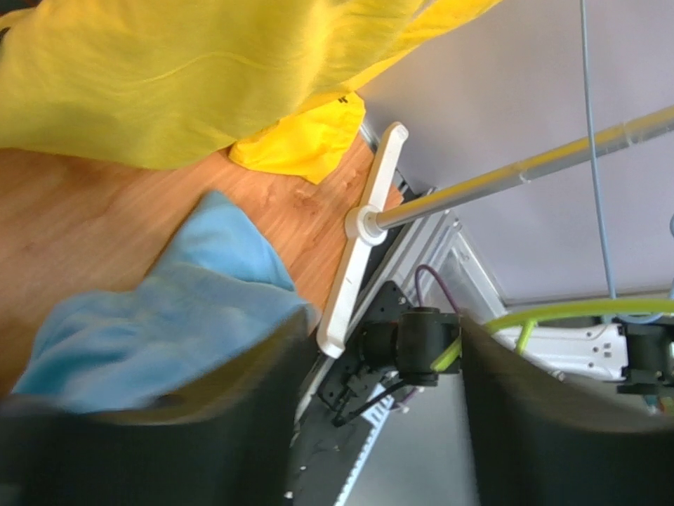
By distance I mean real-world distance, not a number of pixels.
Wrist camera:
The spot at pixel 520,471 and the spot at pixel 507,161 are 26.6 in apart.
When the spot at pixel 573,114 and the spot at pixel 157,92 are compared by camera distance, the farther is the spot at pixel 573,114.
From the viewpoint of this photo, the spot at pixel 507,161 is 26.6 in away.
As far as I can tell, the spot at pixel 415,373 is 19.9 in from the camera.
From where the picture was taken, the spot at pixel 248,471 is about 3.0 in away.
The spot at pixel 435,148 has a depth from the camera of 28.7 in.
